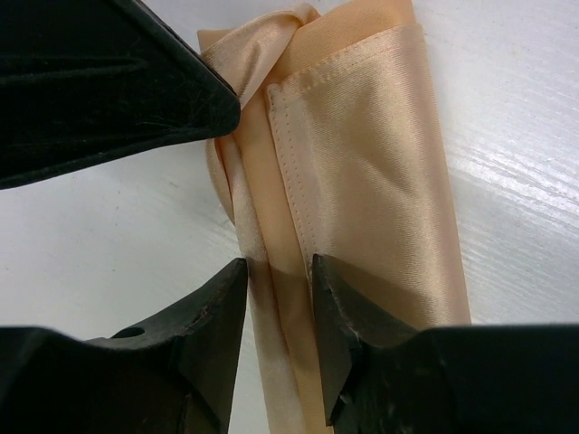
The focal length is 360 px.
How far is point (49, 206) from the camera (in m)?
0.20
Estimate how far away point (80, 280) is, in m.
0.20
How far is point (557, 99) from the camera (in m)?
0.13
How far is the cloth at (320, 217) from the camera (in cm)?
14.3
